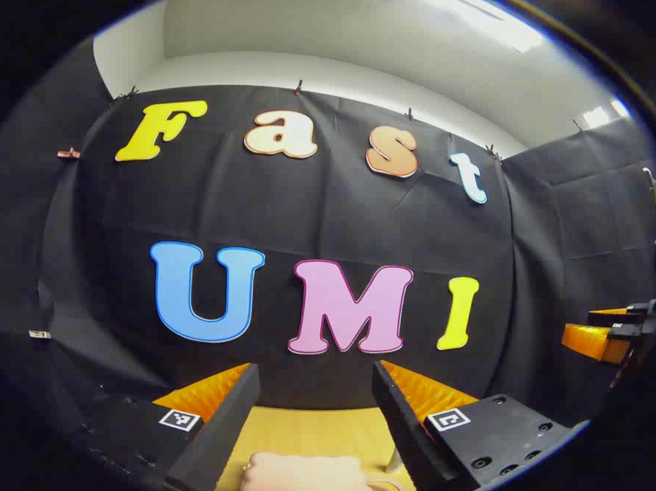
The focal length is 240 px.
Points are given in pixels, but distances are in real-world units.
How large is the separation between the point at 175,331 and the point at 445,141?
1294 millimetres

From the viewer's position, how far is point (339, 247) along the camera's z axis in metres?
0.687

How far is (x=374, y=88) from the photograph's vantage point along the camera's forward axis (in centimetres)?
147.7

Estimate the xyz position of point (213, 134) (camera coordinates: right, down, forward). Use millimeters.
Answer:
(-393, -448, 675)

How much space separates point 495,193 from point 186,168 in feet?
3.978

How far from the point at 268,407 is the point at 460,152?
1384 millimetres

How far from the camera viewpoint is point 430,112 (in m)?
1.535

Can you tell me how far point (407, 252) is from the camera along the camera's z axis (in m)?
0.711

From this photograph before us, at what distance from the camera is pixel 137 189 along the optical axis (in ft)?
1.970

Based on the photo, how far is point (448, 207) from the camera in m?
0.769

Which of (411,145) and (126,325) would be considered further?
(411,145)

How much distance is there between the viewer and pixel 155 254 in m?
0.579

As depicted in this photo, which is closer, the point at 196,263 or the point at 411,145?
the point at 196,263

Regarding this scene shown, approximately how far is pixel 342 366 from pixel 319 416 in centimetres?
25.5

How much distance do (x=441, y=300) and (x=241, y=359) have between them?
2.228 feet

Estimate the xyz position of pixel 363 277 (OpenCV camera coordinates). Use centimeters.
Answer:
(10.5, 10.5, 68.1)

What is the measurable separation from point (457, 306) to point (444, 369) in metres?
0.276

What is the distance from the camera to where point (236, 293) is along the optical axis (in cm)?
61.1

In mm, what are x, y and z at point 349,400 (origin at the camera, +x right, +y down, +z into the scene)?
(82, 603, 648)

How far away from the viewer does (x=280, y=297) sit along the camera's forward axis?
0.639m
